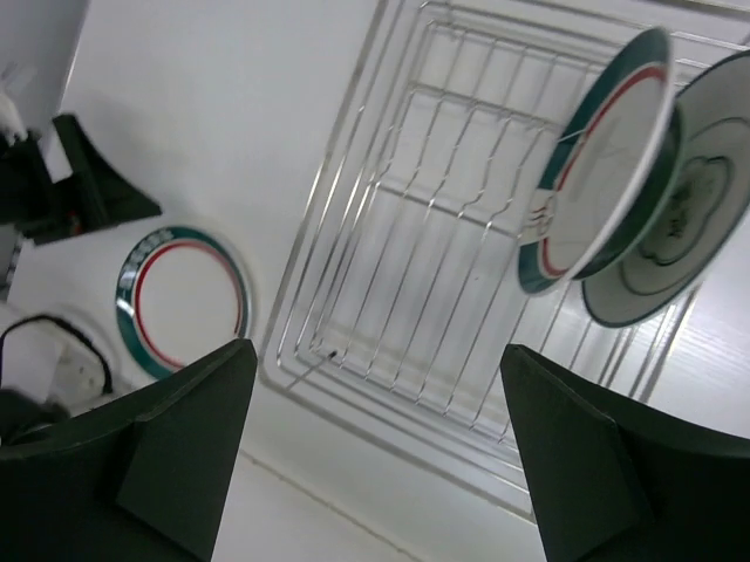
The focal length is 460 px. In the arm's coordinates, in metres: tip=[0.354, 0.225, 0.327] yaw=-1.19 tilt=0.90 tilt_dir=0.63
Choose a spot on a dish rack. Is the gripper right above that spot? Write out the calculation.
Dish rack: at (402, 303)
Going straight down, the gripper lands at: (476, 310)
Error right in the picture: about -0.078 m
Error up in the picture: about 0.007 m
Picture right, in the arm's axes = (cos(yaw), sin(yaw)) = (cos(-1.19), sin(-1.19)) = (0.372, -0.928)
Picture up, in the arm's axes = (-sin(yaw), cos(yaw)) = (0.928, 0.372)
Move = error right * picture right + error up * picture up = -0.078 * (0.372, -0.928) + 0.007 * (0.928, 0.372) = (-0.023, 0.075) m
Target = tip + move = (0.354, 0.225) + (-0.023, 0.075) = (0.331, 0.300) m
Distance to move = sqrt((-0.023)^2 + 0.075^2) = 0.078 m
Lined up (within 0.02 m)? 0.078 >= 0.02, so no
